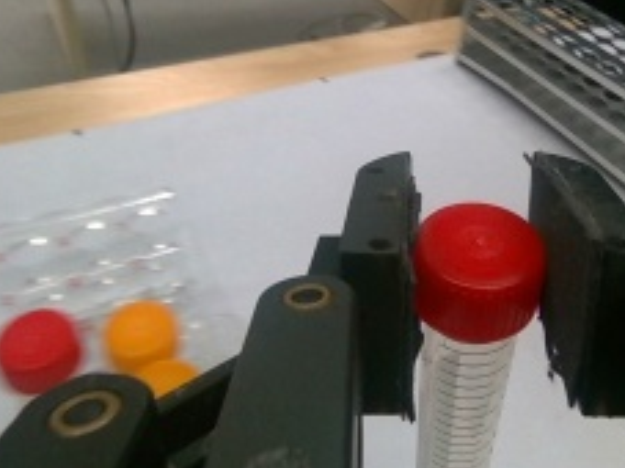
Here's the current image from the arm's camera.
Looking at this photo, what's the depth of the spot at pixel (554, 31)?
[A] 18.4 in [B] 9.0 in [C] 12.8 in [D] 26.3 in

[A]

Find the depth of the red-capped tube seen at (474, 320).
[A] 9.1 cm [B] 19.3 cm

[A]

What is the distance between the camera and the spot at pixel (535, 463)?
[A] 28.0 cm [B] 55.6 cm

[A]

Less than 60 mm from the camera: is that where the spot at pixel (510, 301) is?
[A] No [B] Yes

[A]

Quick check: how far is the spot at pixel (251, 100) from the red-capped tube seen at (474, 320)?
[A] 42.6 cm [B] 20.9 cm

[A]

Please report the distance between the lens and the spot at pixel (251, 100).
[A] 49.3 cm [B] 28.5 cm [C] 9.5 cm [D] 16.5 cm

[A]

